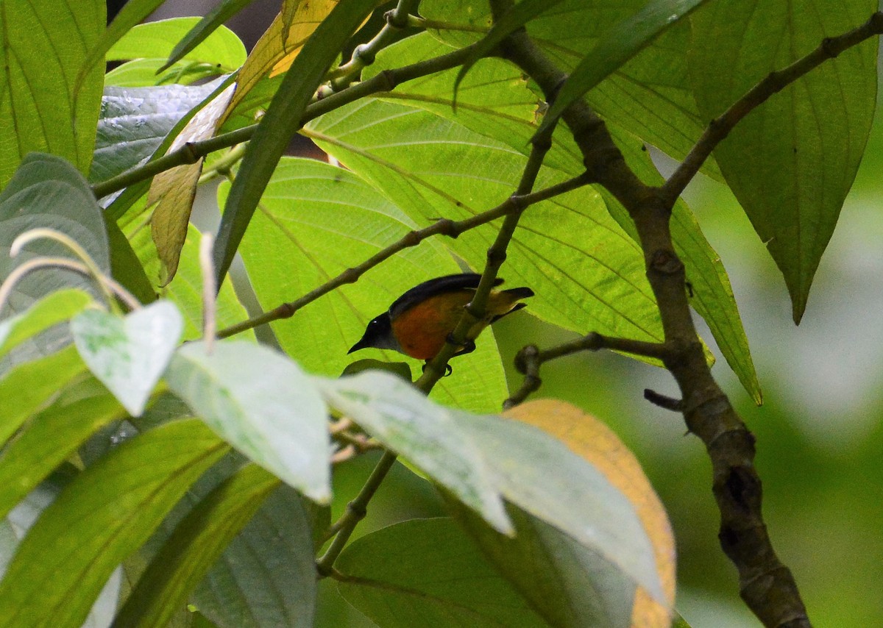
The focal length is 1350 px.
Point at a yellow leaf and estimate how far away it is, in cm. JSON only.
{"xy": [181, 188], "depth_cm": 57.6}
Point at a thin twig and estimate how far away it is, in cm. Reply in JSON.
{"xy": [577, 345], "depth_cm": 51.9}
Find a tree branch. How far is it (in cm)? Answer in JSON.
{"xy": [458, 333], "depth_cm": 57.4}
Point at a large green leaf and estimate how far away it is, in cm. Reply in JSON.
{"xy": [516, 129], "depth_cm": 63.0}
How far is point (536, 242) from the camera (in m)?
0.662
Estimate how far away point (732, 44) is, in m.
0.534
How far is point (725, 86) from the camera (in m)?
0.536
